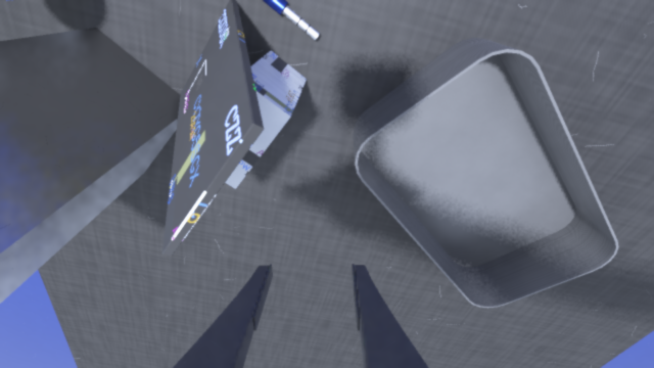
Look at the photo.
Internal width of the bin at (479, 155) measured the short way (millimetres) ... 128
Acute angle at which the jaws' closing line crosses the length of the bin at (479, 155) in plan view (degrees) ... 52
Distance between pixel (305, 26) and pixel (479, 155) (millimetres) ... 185
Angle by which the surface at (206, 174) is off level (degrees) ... 67
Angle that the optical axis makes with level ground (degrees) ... 58
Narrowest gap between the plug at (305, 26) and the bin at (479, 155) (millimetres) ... 68
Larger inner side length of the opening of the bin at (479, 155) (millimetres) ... 226
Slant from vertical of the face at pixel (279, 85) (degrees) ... 0
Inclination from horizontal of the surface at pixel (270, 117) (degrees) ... 0
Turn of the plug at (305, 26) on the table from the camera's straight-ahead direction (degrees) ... 57
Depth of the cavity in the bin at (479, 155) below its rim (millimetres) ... 52
